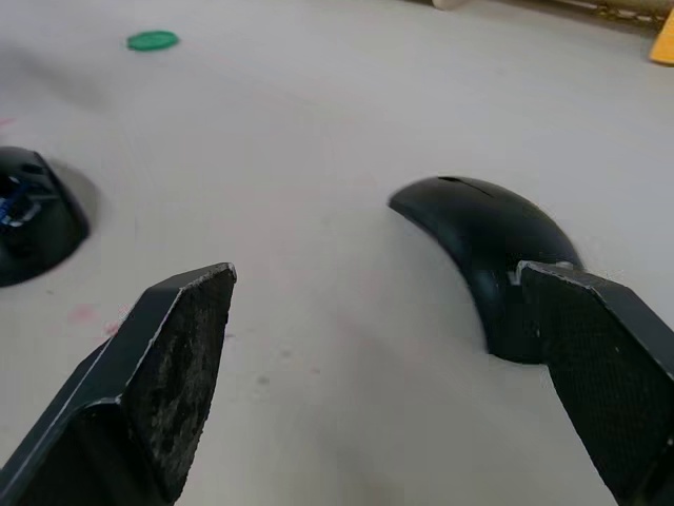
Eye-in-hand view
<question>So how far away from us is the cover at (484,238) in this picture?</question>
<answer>17 centimetres</answer>
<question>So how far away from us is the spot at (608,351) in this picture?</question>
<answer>7 centimetres</answer>
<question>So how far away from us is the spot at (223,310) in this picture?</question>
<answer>9 centimetres</answer>
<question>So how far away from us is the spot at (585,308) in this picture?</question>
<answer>7 centimetres</answer>
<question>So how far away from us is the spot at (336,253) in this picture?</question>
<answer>20 centimetres</answer>
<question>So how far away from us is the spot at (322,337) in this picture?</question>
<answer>16 centimetres</answer>
